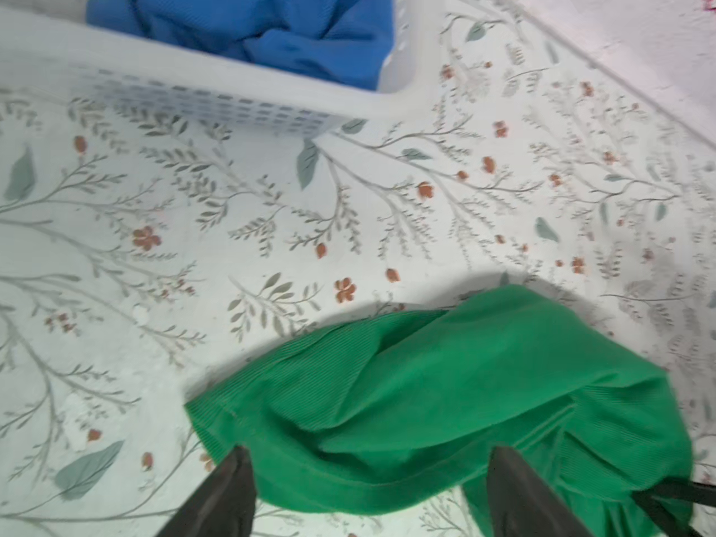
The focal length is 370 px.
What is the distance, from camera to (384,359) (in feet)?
0.845

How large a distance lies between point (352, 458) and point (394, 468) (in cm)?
3.1

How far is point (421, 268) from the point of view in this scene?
0.295 m

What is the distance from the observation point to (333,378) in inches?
9.67

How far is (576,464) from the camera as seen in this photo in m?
0.266

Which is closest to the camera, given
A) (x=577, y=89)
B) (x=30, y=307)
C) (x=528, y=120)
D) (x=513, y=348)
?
(x=30, y=307)

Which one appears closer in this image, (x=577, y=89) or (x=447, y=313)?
(x=447, y=313)

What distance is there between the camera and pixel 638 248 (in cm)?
38.5

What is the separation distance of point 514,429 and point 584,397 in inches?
2.34

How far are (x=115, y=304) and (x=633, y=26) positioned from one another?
0.560m

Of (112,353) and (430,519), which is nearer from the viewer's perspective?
(112,353)

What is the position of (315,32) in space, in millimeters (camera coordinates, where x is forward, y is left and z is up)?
(213, 24, 127)

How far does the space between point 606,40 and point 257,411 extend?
0.523m

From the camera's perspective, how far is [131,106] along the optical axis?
0.794 feet

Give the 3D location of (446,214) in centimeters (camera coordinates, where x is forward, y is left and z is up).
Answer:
(30.9, -7.4, 4.2)

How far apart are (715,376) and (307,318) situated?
454mm

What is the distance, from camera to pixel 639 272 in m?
0.379

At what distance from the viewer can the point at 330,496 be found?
9.44 inches

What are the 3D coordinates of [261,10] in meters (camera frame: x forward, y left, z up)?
(0.205, 0.052, 0.133)

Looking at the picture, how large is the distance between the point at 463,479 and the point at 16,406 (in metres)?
0.260

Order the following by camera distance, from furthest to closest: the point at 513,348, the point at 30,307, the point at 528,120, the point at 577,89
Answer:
the point at 577,89
the point at 528,120
the point at 513,348
the point at 30,307

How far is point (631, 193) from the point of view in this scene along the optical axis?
1.297 feet
